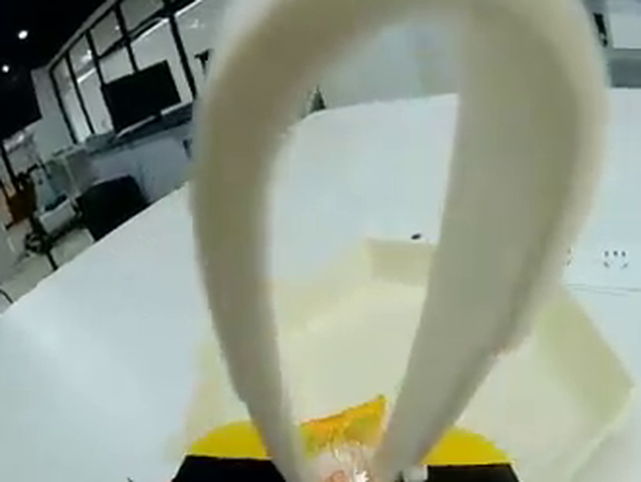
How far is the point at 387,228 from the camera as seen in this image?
1.219 feet

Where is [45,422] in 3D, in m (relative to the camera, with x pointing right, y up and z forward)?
(-0.215, -0.141, 0.244)

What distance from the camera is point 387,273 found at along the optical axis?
0.27 m

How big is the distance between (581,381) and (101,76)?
18.683 ft

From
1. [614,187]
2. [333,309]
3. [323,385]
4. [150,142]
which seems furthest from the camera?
[150,142]

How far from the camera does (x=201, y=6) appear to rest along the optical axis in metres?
3.36

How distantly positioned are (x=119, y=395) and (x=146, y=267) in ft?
0.71

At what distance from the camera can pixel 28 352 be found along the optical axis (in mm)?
344

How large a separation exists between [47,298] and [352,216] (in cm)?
41.1

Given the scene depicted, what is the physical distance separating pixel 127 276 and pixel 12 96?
7.668 ft

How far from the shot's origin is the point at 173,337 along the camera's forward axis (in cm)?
30.7

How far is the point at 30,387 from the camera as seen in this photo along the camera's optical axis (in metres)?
0.29

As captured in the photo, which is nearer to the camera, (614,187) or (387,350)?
(387,350)

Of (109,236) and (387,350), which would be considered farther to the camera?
(109,236)

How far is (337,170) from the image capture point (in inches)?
21.95

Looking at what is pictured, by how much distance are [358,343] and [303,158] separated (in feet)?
1.53

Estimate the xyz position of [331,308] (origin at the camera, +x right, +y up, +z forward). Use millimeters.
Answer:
(7, -44, 268)

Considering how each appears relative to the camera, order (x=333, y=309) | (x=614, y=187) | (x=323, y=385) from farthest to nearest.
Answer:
1. (x=614, y=187)
2. (x=333, y=309)
3. (x=323, y=385)

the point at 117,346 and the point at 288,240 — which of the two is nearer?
the point at 117,346

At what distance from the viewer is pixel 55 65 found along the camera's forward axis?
456.2 cm

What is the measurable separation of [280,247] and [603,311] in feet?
0.94

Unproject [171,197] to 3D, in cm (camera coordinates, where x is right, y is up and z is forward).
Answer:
(-26.4, 7.7, 69.3)

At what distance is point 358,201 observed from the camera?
1.450 ft
